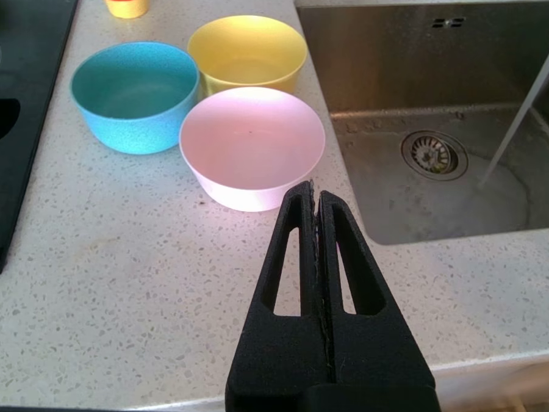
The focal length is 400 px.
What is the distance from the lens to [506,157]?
2.375 feet

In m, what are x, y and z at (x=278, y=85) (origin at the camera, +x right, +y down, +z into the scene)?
(0.003, -0.117, 0.385)

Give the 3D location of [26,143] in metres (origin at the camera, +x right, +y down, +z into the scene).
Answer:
(-0.238, -0.060, 0.373)

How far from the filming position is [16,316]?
0.282 meters

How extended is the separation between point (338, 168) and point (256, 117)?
0.092 metres

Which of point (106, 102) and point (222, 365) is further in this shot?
point (106, 102)

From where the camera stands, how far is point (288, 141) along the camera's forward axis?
14.48 inches

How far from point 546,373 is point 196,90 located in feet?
1.287

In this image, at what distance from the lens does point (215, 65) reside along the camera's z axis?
443 mm

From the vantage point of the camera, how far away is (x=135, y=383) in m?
0.259

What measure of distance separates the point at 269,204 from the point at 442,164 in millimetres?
493

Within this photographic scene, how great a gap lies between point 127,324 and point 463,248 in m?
0.276

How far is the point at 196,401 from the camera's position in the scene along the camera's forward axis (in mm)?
254

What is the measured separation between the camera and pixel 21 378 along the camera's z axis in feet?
0.846

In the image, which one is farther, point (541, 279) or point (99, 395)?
point (541, 279)

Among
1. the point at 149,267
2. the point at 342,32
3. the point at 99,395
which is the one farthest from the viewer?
the point at 342,32

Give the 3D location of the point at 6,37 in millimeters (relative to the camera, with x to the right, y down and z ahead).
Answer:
(-316, -198, 458)

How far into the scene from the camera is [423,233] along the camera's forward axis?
621 millimetres

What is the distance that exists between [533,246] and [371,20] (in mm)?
430

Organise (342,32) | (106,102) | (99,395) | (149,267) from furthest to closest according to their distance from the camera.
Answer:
(342,32) > (106,102) > (149,267) > (99,395)

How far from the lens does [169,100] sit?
40.7 cm

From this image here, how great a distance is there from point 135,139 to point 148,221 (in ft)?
0.238
